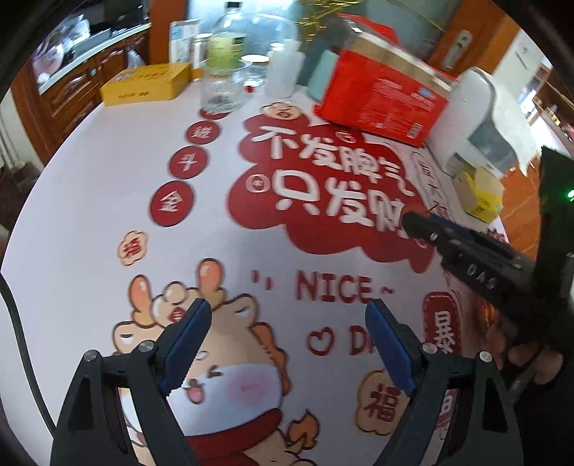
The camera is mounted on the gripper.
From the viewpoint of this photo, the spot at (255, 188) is 10.2 inches away.
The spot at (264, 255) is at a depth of 8.9 inches.
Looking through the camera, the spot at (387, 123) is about 14.2 inches away.
